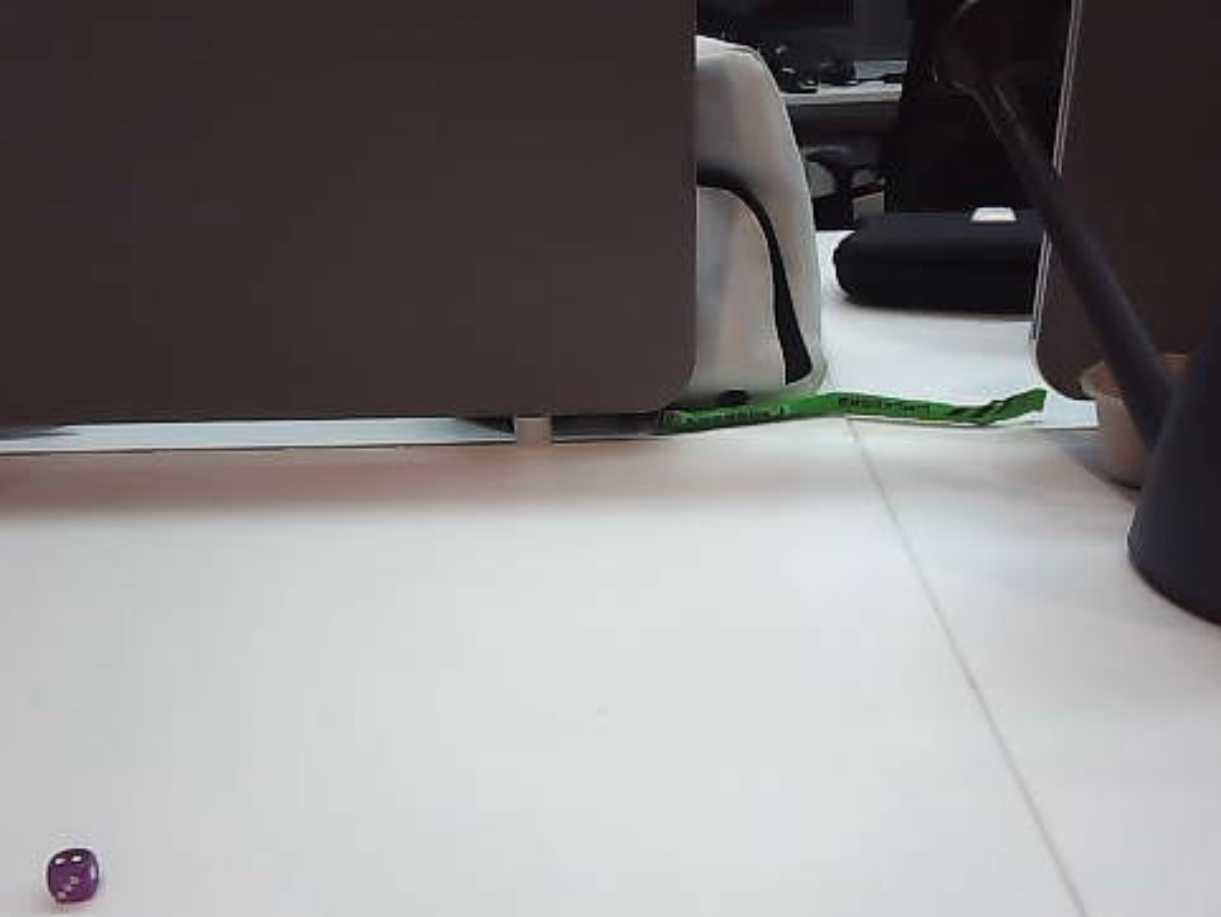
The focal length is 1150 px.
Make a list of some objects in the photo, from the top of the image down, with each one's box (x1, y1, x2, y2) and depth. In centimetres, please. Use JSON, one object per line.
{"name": "white backpack", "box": [684, 38, 826, 403], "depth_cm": 72.3}
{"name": "black office chair", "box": [800, 144, 887, 231], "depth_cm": 342.2}
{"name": "black case", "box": [833, 213, 1044, 314], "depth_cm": 97.5}
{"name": "beige bowl", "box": [1079, 355, 1188, 486], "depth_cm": 61.7}
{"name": "green lanyard", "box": [659, 388, 1046, 433], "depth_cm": 74.2}
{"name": "purple die", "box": [46, 849, 99, 904], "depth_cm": 35.3}

